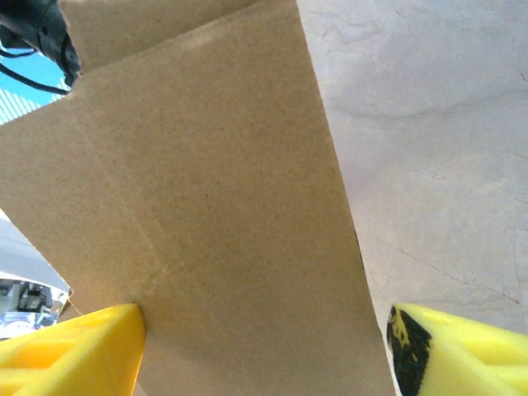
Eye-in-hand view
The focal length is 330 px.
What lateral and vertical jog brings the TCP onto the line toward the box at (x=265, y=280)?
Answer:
Left by 0.000 meters and up by 0.010 meters
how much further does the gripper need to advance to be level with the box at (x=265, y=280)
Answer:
0.006 meters
